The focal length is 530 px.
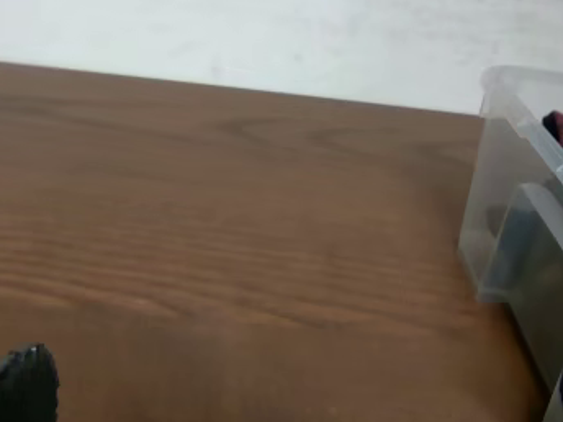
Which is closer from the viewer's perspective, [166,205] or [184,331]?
[184,331]

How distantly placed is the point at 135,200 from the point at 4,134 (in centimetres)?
15.5

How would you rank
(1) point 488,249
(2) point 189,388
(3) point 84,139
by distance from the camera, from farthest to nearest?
(3) point 84,139 > (1) point 488,249 > (2) point 189,388

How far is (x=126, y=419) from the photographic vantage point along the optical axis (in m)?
0.268

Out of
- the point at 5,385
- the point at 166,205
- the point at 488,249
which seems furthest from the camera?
the point at 166,205

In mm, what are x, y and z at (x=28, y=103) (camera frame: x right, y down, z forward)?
(-251, -107, 527)

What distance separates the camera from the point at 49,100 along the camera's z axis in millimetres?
540

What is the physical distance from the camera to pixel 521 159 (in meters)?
0.302

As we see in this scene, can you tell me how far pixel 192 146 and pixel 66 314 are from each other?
0.218m

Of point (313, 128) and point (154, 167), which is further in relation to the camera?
point (313, 128)

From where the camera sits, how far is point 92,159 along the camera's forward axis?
456mm

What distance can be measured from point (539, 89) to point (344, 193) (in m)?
0.174

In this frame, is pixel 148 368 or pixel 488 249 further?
pixel 488 249

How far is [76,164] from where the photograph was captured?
449 millimetres

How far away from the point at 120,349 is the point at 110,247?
89mm

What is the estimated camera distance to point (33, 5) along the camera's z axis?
578 mm

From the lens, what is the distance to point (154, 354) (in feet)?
0.988

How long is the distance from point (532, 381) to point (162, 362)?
0.702 ft

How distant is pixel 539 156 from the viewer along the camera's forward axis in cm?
26.3

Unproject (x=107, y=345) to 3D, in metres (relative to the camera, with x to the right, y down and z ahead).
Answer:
(-0.097, 0.075, 0.303)

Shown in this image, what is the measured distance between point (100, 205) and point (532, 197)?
0.981 feet

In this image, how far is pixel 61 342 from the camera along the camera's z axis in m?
0.301

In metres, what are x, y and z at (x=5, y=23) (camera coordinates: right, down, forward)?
(-0.309, -0.210, 0.590)
